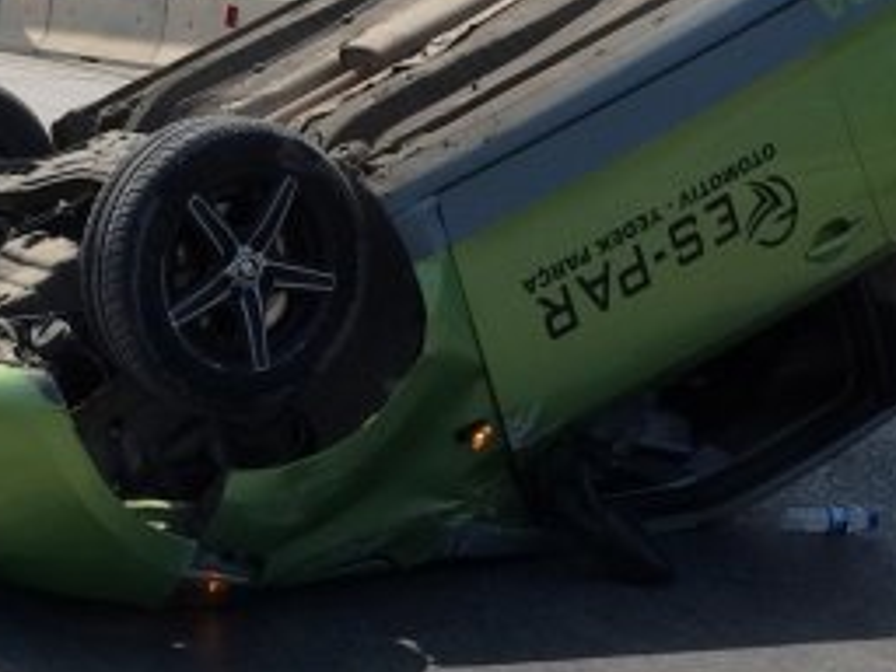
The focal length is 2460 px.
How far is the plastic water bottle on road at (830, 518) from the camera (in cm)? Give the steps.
Edges: (778, 520), (881, 520)
Physical span ~ 25.0 cm
Span in pixels = 881 - 778 = 103 px
Distance = focal length * physical span / span in pixels = 2460 * 25.0 / 103 = 597.1 cm
